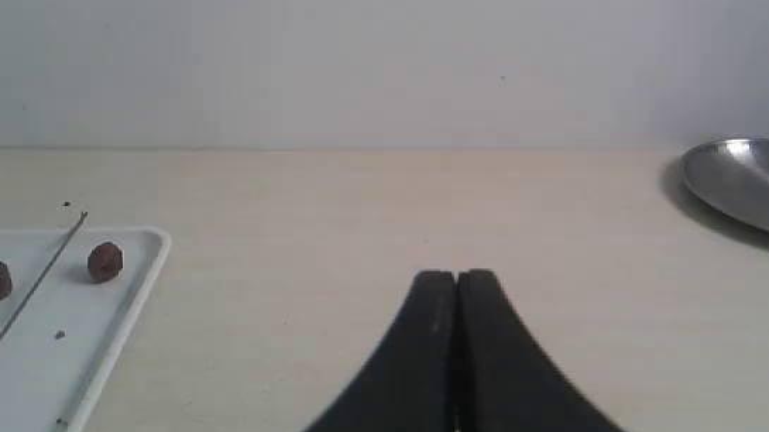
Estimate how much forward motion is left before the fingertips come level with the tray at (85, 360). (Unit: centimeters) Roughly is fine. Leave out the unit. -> 23
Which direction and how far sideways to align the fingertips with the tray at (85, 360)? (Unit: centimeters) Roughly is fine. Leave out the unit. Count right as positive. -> -21
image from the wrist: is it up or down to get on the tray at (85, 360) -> down
